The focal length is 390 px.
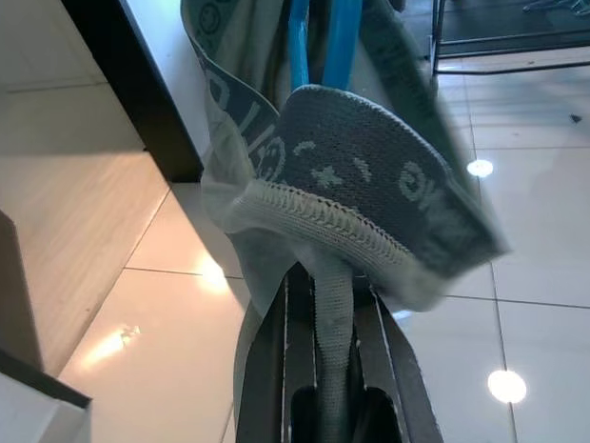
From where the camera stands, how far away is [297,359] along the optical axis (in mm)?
69

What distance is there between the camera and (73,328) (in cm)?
106.8

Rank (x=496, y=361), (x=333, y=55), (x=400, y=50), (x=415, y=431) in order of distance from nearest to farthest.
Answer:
(x=415, y=431)
(x=333, y=55)
(x=400, y=50)
(x=496, y=361)

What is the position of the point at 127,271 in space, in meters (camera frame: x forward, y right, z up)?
(1.186, -0.513, -0.151)

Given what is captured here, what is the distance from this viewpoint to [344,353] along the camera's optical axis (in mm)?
74

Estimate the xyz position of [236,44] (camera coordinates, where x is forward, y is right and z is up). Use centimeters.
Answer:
(14.0, -2.1, 6.4)

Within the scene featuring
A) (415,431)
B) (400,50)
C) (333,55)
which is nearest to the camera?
(415,431)

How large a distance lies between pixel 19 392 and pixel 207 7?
3.024 ft

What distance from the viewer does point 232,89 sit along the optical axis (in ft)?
0.45

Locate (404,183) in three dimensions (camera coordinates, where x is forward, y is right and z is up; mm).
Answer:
(77, 22, 8)

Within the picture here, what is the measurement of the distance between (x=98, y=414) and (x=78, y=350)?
19.6 centimetres

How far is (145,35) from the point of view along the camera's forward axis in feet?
3.48

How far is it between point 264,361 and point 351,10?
0.08 meters

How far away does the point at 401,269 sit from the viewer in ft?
0.27

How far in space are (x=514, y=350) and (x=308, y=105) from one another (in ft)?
3.21

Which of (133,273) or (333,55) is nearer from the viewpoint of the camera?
(333,55)

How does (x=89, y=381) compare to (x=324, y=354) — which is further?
(x=89, y=381)

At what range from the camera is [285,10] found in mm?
132

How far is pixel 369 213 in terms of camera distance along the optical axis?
76 millimetres

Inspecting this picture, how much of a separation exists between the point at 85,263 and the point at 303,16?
1305mm

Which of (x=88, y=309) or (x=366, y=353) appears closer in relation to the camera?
(x=366, y=353)

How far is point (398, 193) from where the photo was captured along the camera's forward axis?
77mm
